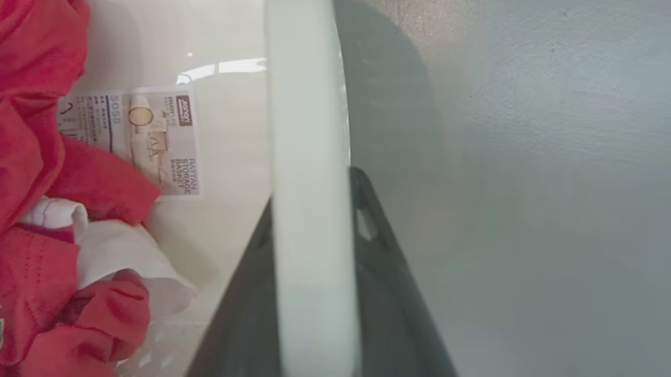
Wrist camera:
Operator: Is point (x=427, y=174) nearer the camera than point (x=2, y=73), or is it the reverse?
Robot: Point (x=2, y=73) is closer to the camera.
Operator: what is distance of point (x=545, y=52) to the camera
Robot: That's 192 millimeters.
Operator: Give me the range from the camera to point (x=604, y=29).
Robot: It's roughly 185 millimeters from the lens.
